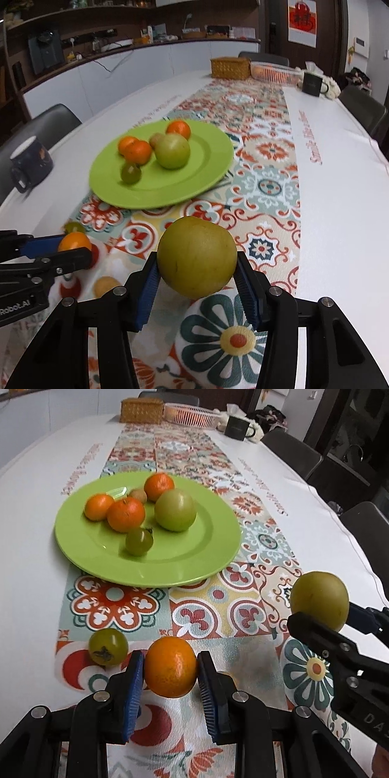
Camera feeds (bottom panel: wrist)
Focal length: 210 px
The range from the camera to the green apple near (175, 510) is 21.0cm.
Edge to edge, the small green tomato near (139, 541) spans 2.7cm.
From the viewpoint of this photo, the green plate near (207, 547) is 22.0cm away.
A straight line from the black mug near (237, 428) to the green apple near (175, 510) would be 72.0cm long.
